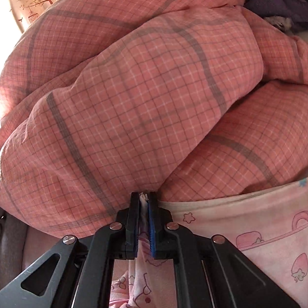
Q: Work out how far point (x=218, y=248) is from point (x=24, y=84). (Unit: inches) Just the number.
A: 12.1
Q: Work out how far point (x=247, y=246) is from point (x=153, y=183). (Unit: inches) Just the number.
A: 3.6
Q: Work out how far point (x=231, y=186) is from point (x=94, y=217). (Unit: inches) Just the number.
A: 4.7
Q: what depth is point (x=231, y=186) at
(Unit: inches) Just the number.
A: 4.3
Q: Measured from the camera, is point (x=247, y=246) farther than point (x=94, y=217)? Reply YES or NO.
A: NO
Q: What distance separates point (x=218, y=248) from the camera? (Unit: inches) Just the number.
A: 2.3
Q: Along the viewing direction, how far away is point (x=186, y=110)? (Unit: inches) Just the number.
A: 4.1
